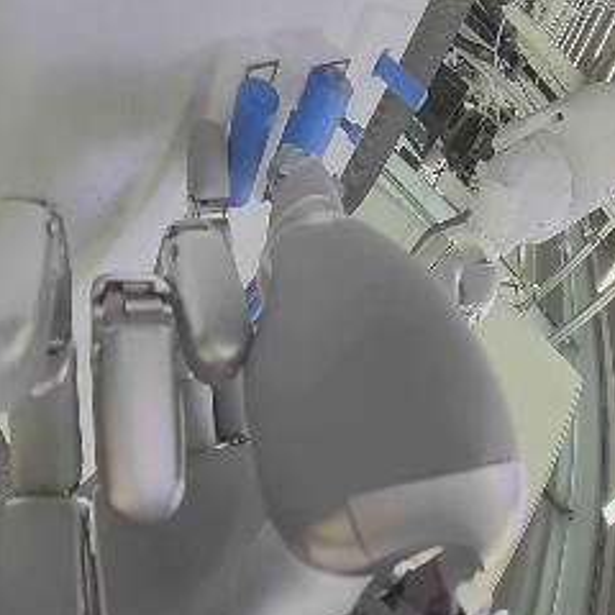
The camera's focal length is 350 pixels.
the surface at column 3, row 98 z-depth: 0.052 metres
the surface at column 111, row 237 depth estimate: 0.117 metres
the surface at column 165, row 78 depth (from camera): 0.091 metres
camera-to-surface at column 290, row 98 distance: 0.137 metres
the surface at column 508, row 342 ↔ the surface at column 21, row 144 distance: 1.366 metres
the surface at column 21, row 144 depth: 0.063 metres
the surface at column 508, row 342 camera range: 1.159 metres
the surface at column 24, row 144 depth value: 0.064 metres
